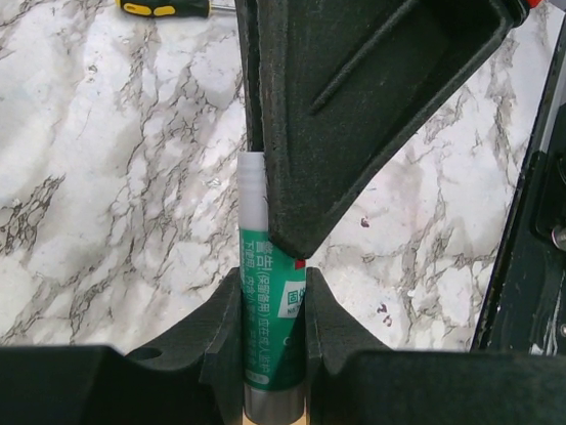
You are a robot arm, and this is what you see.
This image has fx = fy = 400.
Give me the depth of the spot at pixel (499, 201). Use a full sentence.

Looking through the camera, the spot at pixel (499, 201) is about 42.3 cm away.

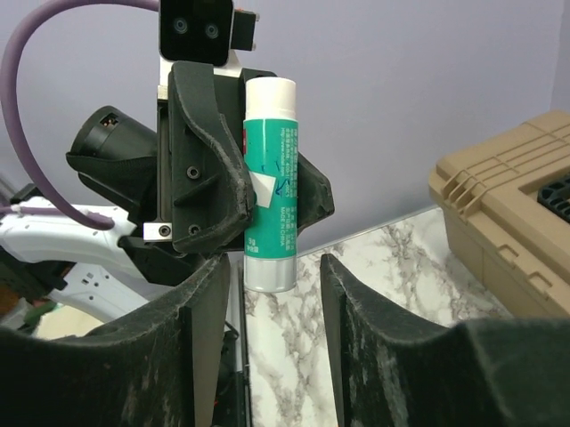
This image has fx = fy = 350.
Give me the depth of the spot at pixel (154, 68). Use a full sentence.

Looking through the camera, the spot at pixel (154, 68) is about 55.8 cm away.

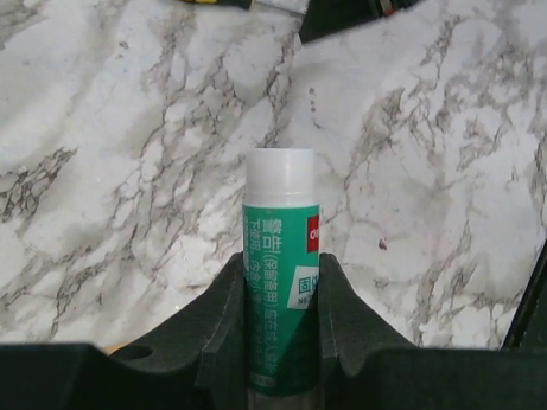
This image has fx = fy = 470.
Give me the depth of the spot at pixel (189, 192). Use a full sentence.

Looking through the camera, the spot at pixel (189, 192) is about 37.1 cm away.

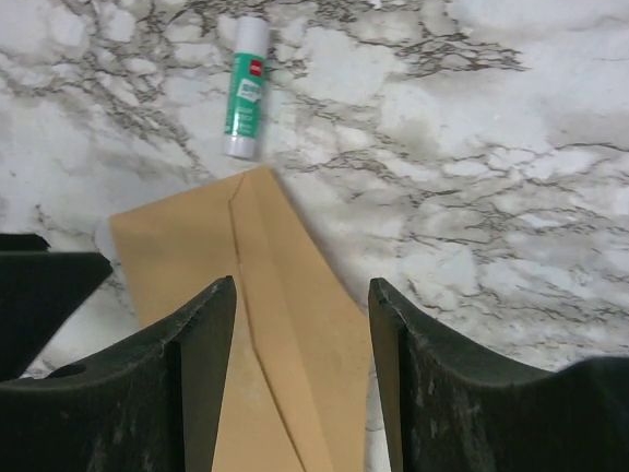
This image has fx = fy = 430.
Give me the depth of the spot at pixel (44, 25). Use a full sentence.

Looking through the camera, the spot at pixel (44, 25) is about 30.5 cm away.

